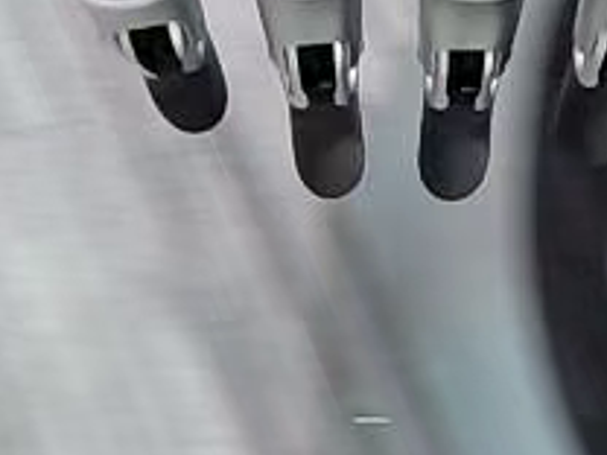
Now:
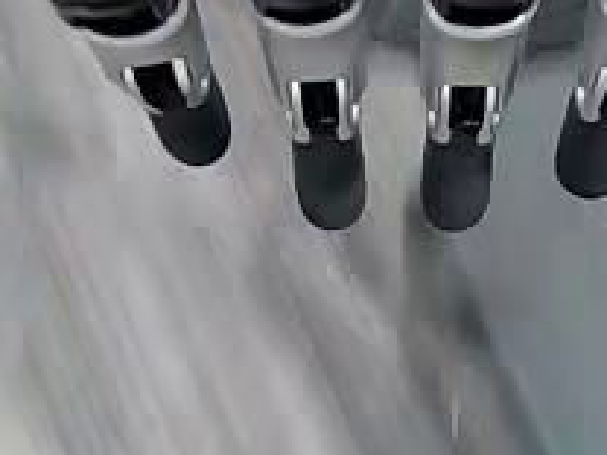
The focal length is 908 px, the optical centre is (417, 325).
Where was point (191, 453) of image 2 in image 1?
[88, 438]
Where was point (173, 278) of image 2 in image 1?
[75, 259]
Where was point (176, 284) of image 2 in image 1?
[78, 265]
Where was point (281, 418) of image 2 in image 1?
[184, 405]
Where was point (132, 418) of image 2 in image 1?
[27, 402]
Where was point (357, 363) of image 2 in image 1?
[265, 350]
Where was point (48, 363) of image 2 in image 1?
out of view
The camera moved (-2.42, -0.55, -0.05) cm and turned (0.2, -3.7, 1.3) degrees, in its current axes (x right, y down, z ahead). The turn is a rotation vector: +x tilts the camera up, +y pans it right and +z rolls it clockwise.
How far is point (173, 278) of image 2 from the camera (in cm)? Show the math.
In image 1: (75, 259)
Lens distortion: small
Corrected for the turn = (75, 259) rotated by (-0.2, 3.7, -1.3) degrees = (139, 271)
Shift in x = 139 - 173 = -34 px
Pixels from centre = 139 - 417 = -278 px
Depth = (focal length * move right - pixels from centre * move ahead) / shift = (908 * (-2.42) - (-278) * (-0.05)) / (-34) = (-2197.36 - 13.9) / (-34) = -2211.26 / (-34) = 65.0 cm
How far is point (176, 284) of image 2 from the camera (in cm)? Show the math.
In image 1: (78, 265)
Lens distortion: small
Corrected for the turn = (78, 265) rotated by (-0.2, 3.7, -1.3) degrees = (142, 276)
Shift in x = 142 - 176 = -34 px
Pixels from centre = 142 - 417 = -275 px
Depth = (focal length * move right - pixels from centre * move ahead) / shift = (908 * (-2.42) - (-275) * (-0.05)) / (-34) = (-2197.36 - 13.75) / (-34) = -2211.11 / (-34) = 65.0 cm
